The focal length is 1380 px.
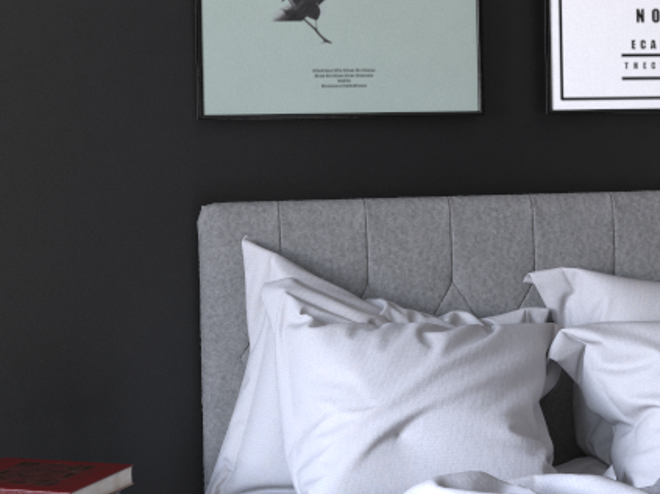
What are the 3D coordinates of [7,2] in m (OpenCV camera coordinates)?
(-0.85, -0.64, 3.64)

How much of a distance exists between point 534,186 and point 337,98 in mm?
622

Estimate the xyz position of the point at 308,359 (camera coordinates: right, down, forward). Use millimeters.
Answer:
(-50, 262, 3270)

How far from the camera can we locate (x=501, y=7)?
3.85 metres

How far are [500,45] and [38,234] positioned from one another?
1367 mm

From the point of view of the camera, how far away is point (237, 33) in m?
3.69

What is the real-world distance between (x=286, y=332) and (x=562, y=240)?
2.81 feet

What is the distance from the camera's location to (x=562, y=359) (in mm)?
3398

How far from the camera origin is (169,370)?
3.77 meters

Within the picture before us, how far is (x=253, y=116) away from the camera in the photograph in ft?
12.2

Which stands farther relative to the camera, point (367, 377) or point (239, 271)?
point (239, 271)

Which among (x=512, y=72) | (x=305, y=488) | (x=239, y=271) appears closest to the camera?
(x=305, y=488)

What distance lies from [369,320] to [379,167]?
0.56 meters

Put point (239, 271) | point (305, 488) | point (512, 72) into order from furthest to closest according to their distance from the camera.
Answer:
point (512, 72) → point (239, 271) → point (305, 488)

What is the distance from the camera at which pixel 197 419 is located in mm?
3789

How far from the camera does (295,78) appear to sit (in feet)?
12.2

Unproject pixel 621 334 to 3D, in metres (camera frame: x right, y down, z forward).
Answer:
(0.71, 0.21, 3.38)

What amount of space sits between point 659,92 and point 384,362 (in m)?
1.28

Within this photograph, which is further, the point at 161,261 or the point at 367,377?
the point at 161,261

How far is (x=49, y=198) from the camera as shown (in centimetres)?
369

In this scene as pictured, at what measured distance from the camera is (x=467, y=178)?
387 centimetres

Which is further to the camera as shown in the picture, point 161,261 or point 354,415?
point 161,261

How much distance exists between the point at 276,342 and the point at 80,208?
71 cm
